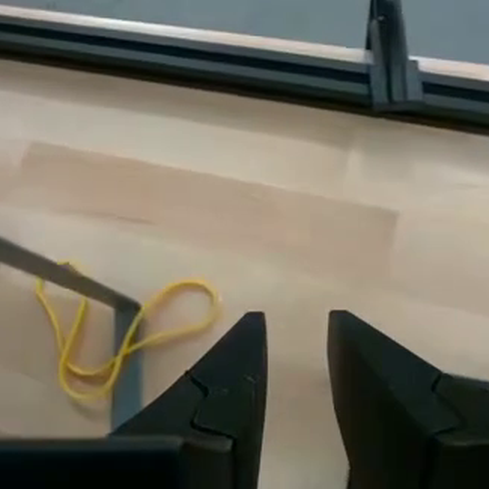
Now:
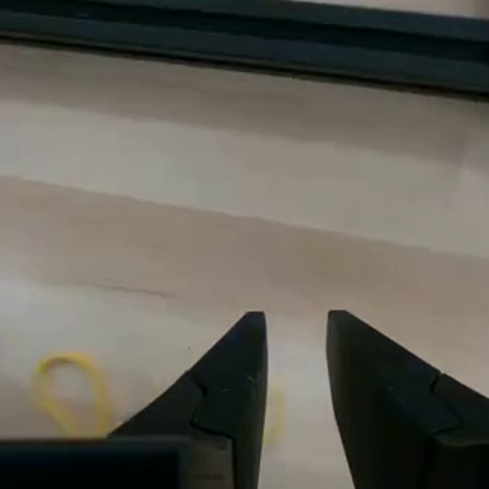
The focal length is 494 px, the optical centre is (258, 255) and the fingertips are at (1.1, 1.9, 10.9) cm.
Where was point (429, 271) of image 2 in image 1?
[329, 212]
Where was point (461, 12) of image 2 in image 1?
[339, 58]
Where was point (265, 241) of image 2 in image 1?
[224, 190]
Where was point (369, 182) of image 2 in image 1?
[291, 156]
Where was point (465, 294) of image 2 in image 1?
[353, 227]
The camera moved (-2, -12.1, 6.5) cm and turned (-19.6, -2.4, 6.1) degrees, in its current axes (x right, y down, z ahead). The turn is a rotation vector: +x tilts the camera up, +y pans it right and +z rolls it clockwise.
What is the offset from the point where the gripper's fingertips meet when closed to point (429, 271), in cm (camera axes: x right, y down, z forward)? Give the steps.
Match in image 1: (329, 212)
Lens distortion: small
Without the rotation = (329, 212) rotated by (19.6, 2.4, -6.1) degrees = (343, 19)
Parallax in y = 19 - 271 = -252 px
Pixels from centre = 19 - 255 = -236 px
Depth = (focal length * move down - pixels from centre * move ahead) / parallax = (494 * (-12.1) - (-236) * 6.5) / (-252) = (-5977.4 - (-1534)) / (-252) = -4443.4 / (-252) = 17.6 cm
Right of the camera = (x - centre x) * depth / focal length = (429 - 258) * 17.6 / 494 = 6.1 cm
Down from the camera = (y - centre y) * depth / focal length = (271 - 255) * 17.6 / 494 = 0.6 cm
From the fingertips = (right, down, depth) - fingertips = (6.1, 0.6, 17.6) - (1.1, 1.9, 10.9) = (5.0, -1.3, 6.7) cm
Would the fingertips close on that exact spot? no
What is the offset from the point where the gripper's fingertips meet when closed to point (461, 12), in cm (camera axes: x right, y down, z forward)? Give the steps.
Match in image 1: (339, 58)
Lens distortion: small
Without the rotation = (339, 58) rotated by (19.6, 2.4, -6.1) degrees = (345, -194)
Parallax in y = -194 - 12 = -206 px
Pixels from centre = -194 - 255 = -449 px
Depth = (focal length * move down - pixels from centre * move ahead) / parallax = (494 * (-12.1) - (-449) * 6.5) / (-206) = (-5977.4 - (-2918.5)) / (-206) = -3058.9 / (-206) = 14.8 cm
Right of the camera = (x - centre x) * depth / focal length = (461 - 258) * 14.8 / 494 = 6.1 cm
Down from the camera = (y - centre y) * depth / focal length = (12 - 255) * 14.8 / 494 = -7.3 cm
From the fingertips = (right, down, depth) - fingertips = (6.1, -7.3, 14.8) - (1.1, 1.9, 10.9) = (5.0, -9.2, 3.9) cm
Would the fingertips close on that exact spot? no
